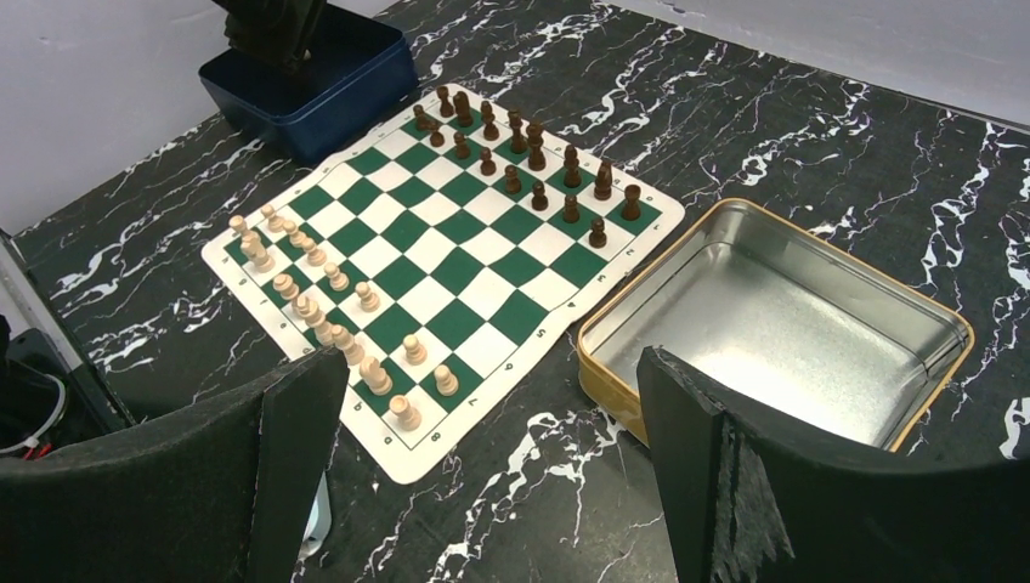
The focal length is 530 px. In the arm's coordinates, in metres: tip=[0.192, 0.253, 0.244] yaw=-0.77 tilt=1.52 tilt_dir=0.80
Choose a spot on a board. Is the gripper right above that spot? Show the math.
Board: pixel (484, 272)
Where the gripper would land: (551, 540)
Gap right in the image ≈ -0.045 m
Gap up in the image ≈ 0.215 m
Image right, in the arm's axes = (cos(yaw), sin(yaw)) = (cos(-0.77), sin(-0.77)) = (0.718, -0.696)
Image up, in the arm's axes = (-sin(yaw), cos(yaw)) = (0.696, 0.718)
Move = gap right × image right + gap up × image up = -0.045 × (0.718, -0.696) + 0.215 × (0.696, 0.718) = (0.117, 0.186) m
Goal = tip + move = (0.192, 0.253) + (0.117, 0.186) = (0.309, 0.439) m
Length of the move = √(0.117² + 0.186²) = 0.220 m
Lined up (within 0.02 m)? 0.220 ≥ 0.02, so no
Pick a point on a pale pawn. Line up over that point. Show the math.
Pale pawn: pixel (377, 379)
Where the gripper would land: (551, 540)
Gap right in the image ≈ -0.119 m
Gap up in the image ≈ 0.108 m
Image right, in the arm's axes = (cos(yaw), sin(yaw)) = (cos(-0.77), sin(-0.77)) = (0.718, -0.696)
Image up, in the arm's axes = (-sin(yaw), cos(yaw)) = (0.696, 0.718)
Move = gap right × image right + gap up × image up = -0.119 × (0.718, -0.696) + 0.108 × (0.696, 0.718) = (-0.010, 0.160) m
Goal = tip + move = (0.192, 0.253) + (-0.010, 0.160) = (0.182, 0.413) m
Length of the move = √((-0.010)² + 0.160²) = 0.160 m
Already lined up (within 0.02 m)? 0.160 ≥ 0.02, so no
